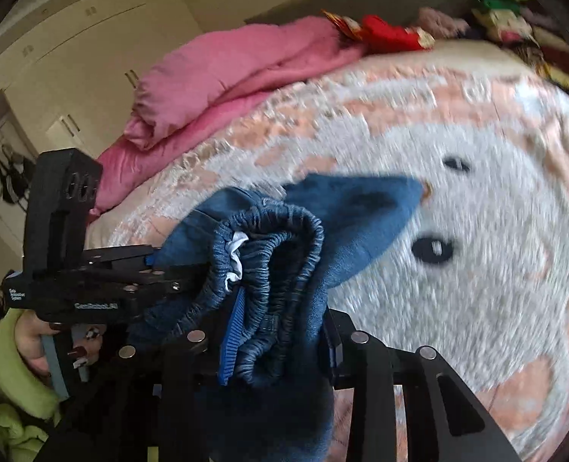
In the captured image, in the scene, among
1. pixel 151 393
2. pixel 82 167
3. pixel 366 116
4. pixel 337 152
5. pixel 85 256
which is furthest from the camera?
pixel 366 116

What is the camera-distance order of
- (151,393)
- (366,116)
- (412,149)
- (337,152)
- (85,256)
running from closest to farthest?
(151,393) < (85,256) < (412,149) < (337,152) < (366,116)

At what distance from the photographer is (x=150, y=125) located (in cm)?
49.1

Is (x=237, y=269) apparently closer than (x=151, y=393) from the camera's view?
No

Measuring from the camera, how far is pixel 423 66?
0.373m

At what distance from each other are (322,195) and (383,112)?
223 millimetres

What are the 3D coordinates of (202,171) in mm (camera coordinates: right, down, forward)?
(-152, -111, 406)

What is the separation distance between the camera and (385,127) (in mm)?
261

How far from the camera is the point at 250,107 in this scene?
65.5cm

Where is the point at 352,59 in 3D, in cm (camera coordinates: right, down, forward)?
(27.2, -67.5, 70.9)

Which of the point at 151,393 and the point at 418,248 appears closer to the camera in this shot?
the point at 151,393

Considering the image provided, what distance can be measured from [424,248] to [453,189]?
2.89 inches

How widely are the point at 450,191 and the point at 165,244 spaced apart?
0.818 feet

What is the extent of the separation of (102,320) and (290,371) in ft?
0.324

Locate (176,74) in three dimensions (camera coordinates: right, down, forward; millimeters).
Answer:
(-262, -389, 436)

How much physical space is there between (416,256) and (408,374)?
0.094 meters

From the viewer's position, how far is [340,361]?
0.223 ft

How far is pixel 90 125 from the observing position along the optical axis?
1.492 m

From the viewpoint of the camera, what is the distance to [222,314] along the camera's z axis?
89 mm

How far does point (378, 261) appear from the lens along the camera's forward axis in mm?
148

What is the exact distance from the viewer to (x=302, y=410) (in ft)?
0.299

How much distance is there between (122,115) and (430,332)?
103.02 inches

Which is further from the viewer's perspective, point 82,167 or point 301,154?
point 301,154
